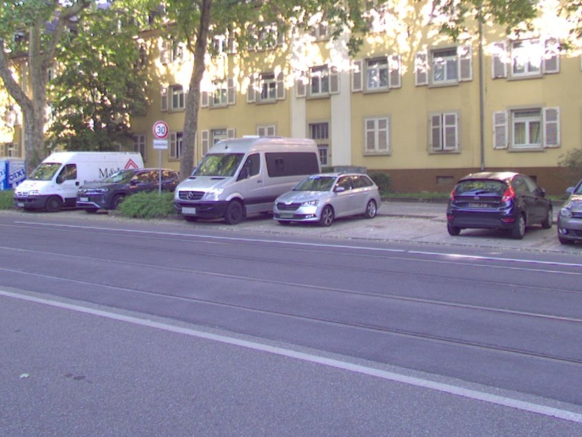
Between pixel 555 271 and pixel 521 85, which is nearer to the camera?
pixel 555 271

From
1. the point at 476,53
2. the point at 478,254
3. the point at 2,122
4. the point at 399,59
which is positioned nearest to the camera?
the point at 478,254

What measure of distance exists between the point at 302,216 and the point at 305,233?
68cm

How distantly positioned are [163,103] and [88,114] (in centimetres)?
492

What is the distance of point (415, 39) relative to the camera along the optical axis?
28.8 meters

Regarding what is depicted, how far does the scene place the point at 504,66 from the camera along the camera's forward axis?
26668 mm

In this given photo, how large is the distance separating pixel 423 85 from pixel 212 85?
13.3m

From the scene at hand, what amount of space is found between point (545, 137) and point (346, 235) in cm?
1373

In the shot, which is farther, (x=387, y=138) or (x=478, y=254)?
(x=387, y=138)

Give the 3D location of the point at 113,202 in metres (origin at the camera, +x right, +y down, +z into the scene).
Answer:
(-6.48, -0.56, 22.46)

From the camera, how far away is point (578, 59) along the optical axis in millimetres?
25102

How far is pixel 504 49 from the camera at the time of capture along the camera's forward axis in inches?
1049

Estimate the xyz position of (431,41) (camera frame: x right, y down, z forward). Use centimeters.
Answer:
(638, -782, 2843)

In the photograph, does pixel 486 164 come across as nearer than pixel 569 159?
No

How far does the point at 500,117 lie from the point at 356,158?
7.11 metres

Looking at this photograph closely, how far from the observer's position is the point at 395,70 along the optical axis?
29.5m

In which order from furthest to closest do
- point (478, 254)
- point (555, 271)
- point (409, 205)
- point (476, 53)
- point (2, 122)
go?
point (2, 122) > point (476, 53) > point (409, 205) > point (478, 254) > point (555, 271)

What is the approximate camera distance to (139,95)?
37.1 meters

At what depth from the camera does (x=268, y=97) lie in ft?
112

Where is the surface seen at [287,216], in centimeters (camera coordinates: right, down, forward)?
(-12, -7, 1753)

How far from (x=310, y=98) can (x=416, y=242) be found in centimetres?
1909

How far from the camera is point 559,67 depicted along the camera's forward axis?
25487 mm

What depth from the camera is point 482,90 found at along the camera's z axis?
27210mm
